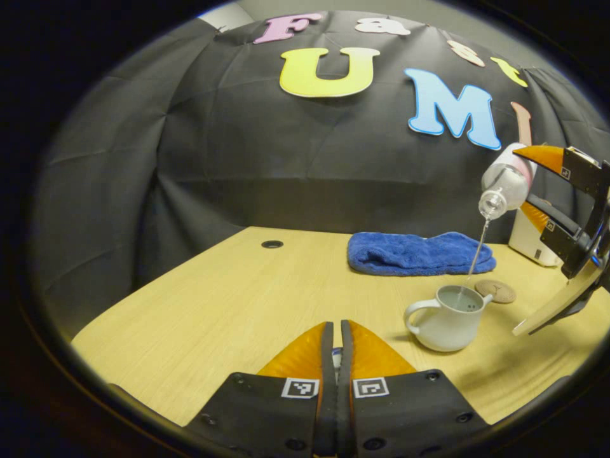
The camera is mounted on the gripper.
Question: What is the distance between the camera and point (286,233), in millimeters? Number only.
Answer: 647

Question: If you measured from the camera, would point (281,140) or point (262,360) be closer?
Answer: point (262,360)

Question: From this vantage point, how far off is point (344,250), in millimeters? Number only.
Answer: 504

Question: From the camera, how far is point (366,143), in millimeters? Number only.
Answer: 540

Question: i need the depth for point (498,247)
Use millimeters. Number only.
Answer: 467

